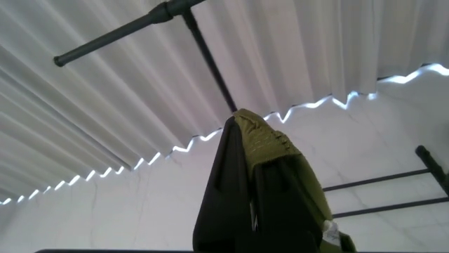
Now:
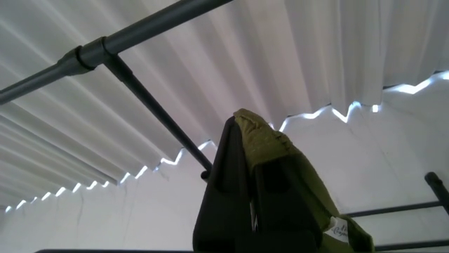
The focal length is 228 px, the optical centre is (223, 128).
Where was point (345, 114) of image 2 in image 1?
[345, 103]
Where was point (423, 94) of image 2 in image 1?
[412, 84]
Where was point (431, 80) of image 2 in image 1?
[419, 72]
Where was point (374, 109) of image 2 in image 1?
[371, 97]
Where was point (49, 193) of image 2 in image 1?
[63, 182]
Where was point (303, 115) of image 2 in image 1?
[306, 105]
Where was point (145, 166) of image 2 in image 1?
[158, 153]
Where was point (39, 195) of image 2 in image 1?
[53, 185]
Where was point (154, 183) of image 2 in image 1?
[167, 169]
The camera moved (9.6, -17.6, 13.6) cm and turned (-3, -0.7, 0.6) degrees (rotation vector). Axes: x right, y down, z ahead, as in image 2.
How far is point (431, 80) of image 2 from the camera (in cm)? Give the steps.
Match in image 1: (419, 72)
Lens distortion: small
With the camera's turn undone = (419, 72) rotated by (3, 0.7, -0.6) degrees = (426, 56)
Shift in y = 56 - 80 = -24 px
Pixels from centre = 56 - 128 = -72 px
Depth = (focal length · move down - pixels from centre · move ahead) / shift = (228 · (-17.6) - (-72) · 13.6) / (-24) = (-4012.8 - (-979.2)) / (-24) = -3033.6 / (-24) = 126.4 cm
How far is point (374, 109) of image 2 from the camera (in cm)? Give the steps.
Match in image 1: (371, 97)
Lens distortion: small
With the camera's turn undone = (371, 97) rotated by (3, 0.7, -0.6) degrees = (376, 83)
Shift in y = 83 - 109 = -26 px
Pixels from centre = 83 - 128 = -45 px
Depth = (focal length · move down - pixels from centre · move ahead) / shift = (228 · (-17.6) - (-45) · 13.6) / (-26) = (-4012.8 - (-612)) / (-26) = -3400.8 / (-26) = 130.8 cm
